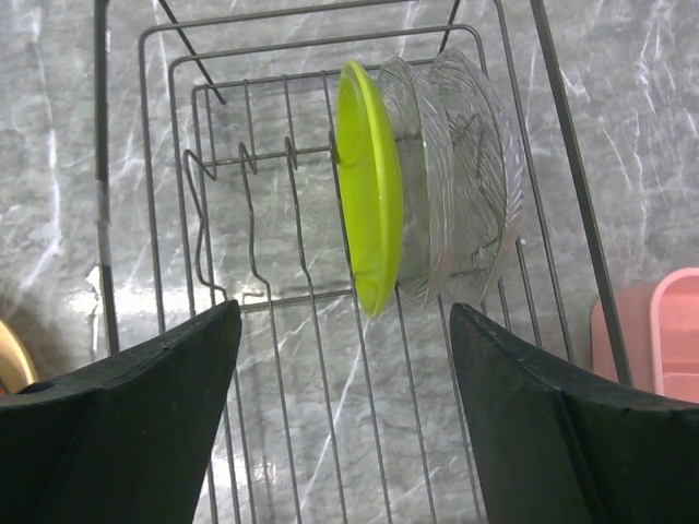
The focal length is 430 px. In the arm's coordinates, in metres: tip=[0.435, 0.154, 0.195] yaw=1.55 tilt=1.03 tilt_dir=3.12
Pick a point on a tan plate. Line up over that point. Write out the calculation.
Tan plate: pixel (18, 371)
Spot straight below the gripper: (350, 320)
Error right in the image ≈ -0.234 m
Error up in the image ≈ -0.038 m
Image right, in the arm's axes = (cos(yaw), sin(yaw)) = (cos(1.55), sin(1.55)) = (0.021, 1.000)
Image up, in the arm's axes = (-sin(yaw), cos(yaw)) = (-1.000, 0.021)
Move = error right · image right + error up · image up = -0.234 · (0.021, 1.000) + (-0.038) · (-1.000, 0.021) = (0.033, -0.235) m
New position = tip + move = (0.435, 0.154) + (0.033, -0.235) = (0.468, -0.081) m
Distance to move = √(0.033² + (-0.235)²) = 0.237 m
Lined up to begin with (within 0.02 m)? 0.237 ≥ 0.02, so no
